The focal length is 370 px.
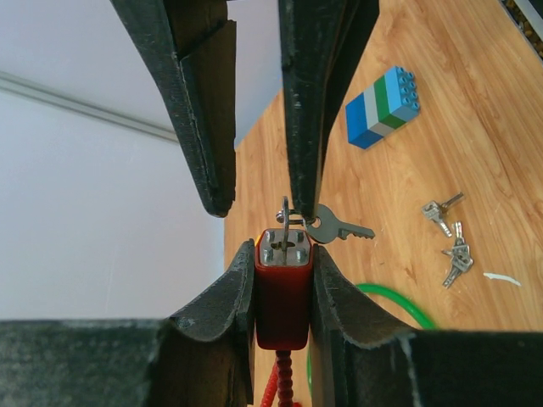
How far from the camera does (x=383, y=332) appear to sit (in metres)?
0.067

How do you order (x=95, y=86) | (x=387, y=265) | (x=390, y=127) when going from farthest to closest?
(x=95, y=86) → (x=390, y=127) → (x=387, y=265)

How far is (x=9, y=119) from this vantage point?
79.8cm

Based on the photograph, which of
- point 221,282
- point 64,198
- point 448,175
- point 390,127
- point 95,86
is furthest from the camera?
point 95,86

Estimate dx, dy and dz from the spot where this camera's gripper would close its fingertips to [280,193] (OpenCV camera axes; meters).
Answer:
(0.011, -0.037, 0.553)

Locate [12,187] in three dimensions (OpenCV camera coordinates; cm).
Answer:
(-50.5, -3.1, 73.6)

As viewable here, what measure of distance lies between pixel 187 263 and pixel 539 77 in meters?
0.724

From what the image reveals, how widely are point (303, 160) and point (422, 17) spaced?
1.598 feet

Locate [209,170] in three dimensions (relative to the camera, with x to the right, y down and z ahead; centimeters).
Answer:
(-1.7, -0.9, 10.1)

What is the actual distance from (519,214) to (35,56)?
0.908m

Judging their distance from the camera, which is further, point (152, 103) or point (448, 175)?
point (152, 103)

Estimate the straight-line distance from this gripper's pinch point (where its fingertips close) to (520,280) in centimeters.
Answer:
25.9

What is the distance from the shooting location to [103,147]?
87.9 centimetres

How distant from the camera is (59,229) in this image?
745 millimetres

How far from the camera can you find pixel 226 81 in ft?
0.364

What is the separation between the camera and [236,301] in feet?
0.291

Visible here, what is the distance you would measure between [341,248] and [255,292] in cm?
41.5

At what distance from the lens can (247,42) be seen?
771 mm

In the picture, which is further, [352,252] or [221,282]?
[352,252]

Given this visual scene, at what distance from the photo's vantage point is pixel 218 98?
10.5 centimetres

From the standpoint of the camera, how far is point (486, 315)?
31.7 cm

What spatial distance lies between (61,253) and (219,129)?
2.439 ft

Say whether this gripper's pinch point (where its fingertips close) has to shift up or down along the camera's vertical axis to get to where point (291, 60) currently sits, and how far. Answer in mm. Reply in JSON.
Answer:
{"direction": "up", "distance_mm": 51}

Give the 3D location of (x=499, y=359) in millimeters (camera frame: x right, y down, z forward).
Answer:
(20, 14, 31)

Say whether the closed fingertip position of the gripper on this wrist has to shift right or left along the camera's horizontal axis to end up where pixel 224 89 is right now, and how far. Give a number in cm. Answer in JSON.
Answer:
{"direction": "left", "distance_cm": 2.0}

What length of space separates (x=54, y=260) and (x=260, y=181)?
1.398 ft

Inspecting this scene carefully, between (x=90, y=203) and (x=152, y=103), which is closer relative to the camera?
(x=90, y=203)
